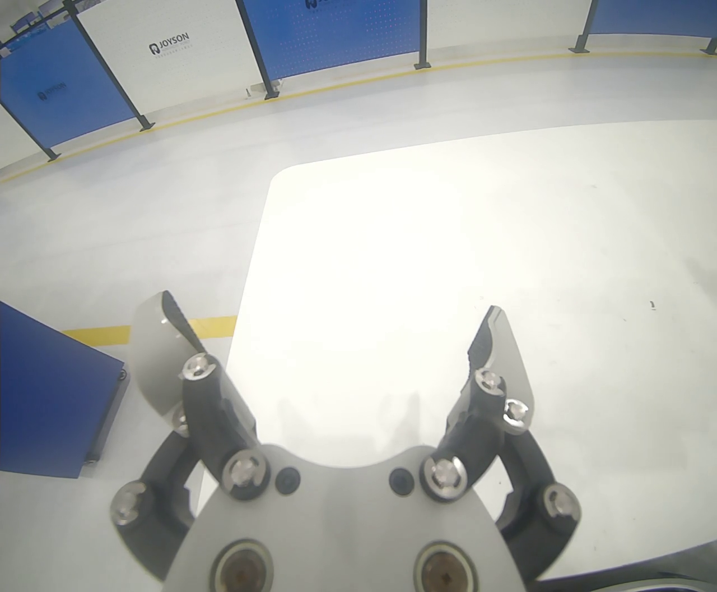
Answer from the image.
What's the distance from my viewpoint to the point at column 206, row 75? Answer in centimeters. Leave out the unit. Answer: 259.6
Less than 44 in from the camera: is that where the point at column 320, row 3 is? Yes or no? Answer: No
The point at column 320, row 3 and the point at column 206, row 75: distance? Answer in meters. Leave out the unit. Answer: 1.318
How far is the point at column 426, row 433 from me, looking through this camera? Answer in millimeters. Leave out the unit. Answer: 240
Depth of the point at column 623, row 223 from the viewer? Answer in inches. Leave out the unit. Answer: 13.2
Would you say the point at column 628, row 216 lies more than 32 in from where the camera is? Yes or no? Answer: No
